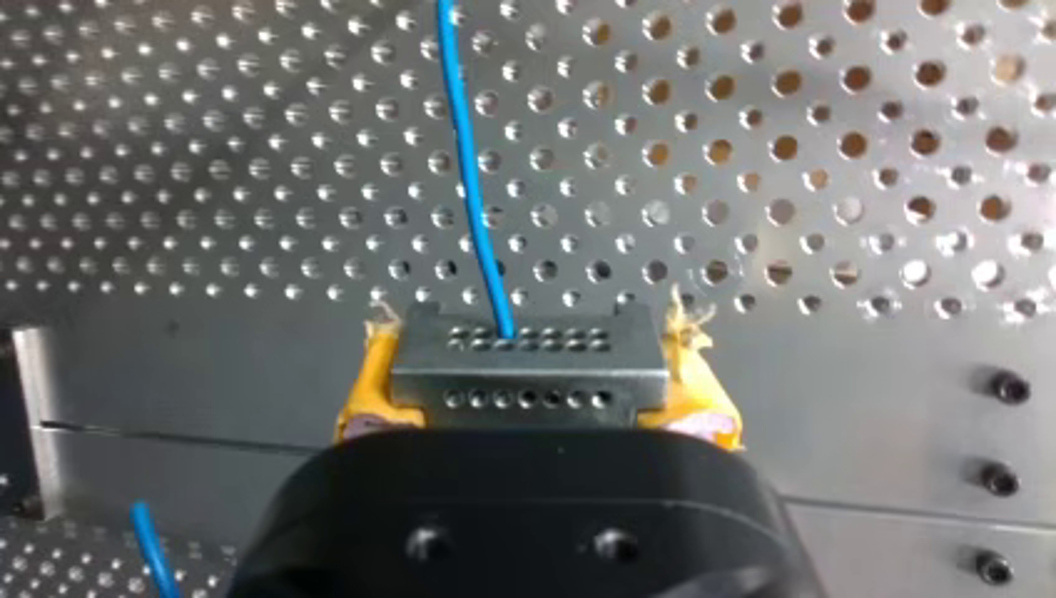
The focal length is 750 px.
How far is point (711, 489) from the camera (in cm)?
8.3
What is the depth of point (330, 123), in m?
0.312
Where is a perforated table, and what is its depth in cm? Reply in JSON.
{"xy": [810, 150], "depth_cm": 25.7}
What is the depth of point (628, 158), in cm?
27.7
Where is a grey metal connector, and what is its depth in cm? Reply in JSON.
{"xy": [521, 374], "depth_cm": 11.4}
